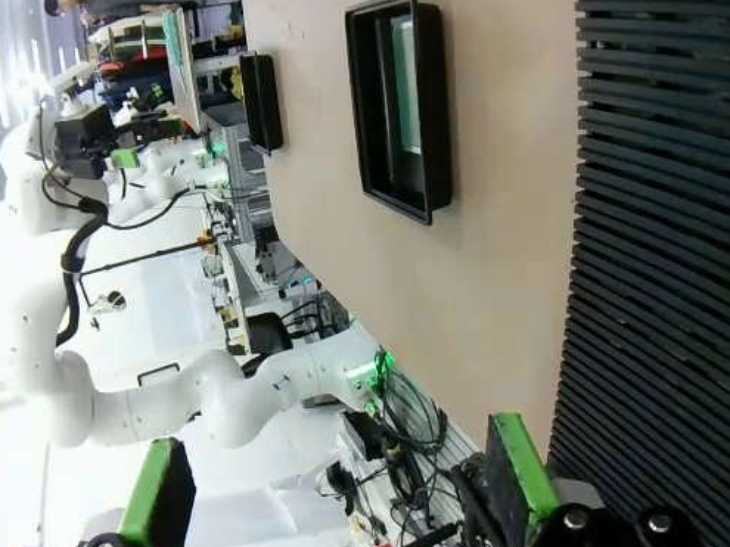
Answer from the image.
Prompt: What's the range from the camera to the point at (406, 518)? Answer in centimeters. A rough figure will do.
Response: 113 centimeters

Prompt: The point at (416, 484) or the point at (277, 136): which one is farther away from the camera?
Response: the point at (416, 484)

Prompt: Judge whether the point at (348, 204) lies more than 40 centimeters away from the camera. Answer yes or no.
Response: yes

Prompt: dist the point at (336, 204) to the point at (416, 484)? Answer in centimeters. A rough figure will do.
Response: 68 centimeters

